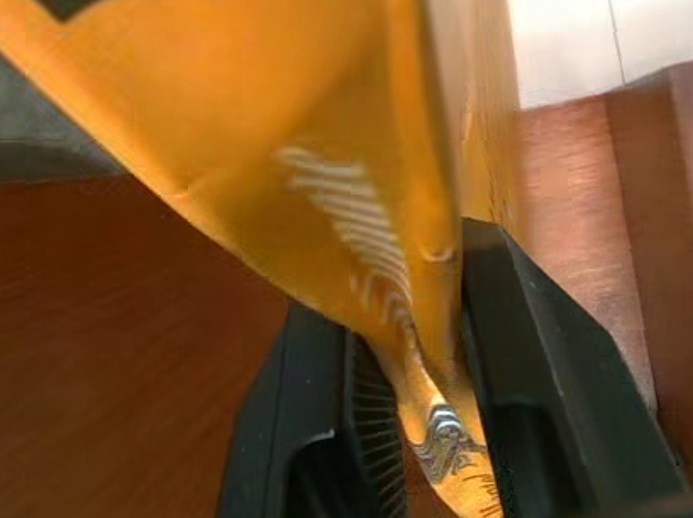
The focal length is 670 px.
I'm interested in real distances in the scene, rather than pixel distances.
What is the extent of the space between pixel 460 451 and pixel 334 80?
0.06m

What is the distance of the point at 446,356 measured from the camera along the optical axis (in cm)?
7.8

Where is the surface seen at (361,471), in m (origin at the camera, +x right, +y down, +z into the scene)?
(0.002, 0.021, 0.068)

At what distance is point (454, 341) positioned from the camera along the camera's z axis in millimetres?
77

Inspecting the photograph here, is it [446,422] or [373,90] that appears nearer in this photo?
[373,90]

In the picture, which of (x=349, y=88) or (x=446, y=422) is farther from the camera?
(x=446, y=422)

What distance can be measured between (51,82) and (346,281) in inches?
1.29

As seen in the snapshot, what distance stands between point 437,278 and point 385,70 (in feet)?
0.07

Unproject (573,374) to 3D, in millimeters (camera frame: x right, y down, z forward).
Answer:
(23, 12, 66)

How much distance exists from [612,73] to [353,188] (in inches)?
14.30

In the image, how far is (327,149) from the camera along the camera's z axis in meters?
0.06

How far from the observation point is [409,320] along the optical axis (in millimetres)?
74

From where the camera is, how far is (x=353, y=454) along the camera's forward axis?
0.221 feet

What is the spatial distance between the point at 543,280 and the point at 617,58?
0.34 metres

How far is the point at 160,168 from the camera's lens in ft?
0.20

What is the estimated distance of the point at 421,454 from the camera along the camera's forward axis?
3.87 inches

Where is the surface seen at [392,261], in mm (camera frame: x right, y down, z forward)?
(5, 0, 66)

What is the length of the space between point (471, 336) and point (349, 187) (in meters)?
0.02

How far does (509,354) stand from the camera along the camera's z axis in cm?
6.9

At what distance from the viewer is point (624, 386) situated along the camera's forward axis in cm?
6.6
